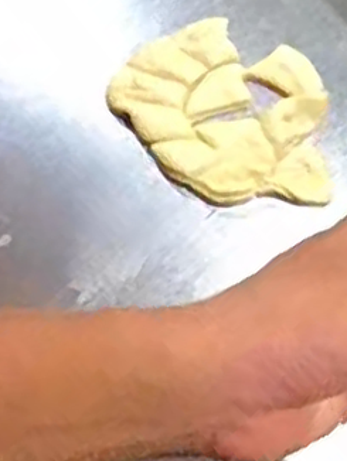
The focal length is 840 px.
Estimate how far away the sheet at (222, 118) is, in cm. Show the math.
Edge pixels: (106, 103), (328, 103)
Actual size ≈ 16.4 cm
Size in the image = 328 − 106 = 222 px
Distance = focal length × actual size / size in the image = 840 × 16.4 / 222 = 62.1 cm
